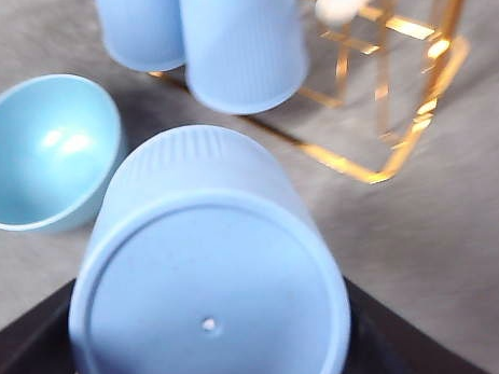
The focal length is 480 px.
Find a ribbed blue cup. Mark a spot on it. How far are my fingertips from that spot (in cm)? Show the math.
Where the fingertips would meet: pixel (208, 294), depth ≈ 12.3 cm
Ribbed blue cup: pixel (207, 288), depth ≈ 9.4 cm
Ahead = object depth - fingertip depth = 9.4 - 12.3 = -2.9 cm
Right of the fingertips ≈ 0.0 cm
Down from the fingertips ≈ -0.8 cm
Distance = √(ahead² + right² + down²) = √((-2.9)² + 0.0² + (-0.8)²) = 3.0 cm
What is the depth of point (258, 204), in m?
0.091
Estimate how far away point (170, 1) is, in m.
0.307
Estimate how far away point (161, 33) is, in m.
0.327
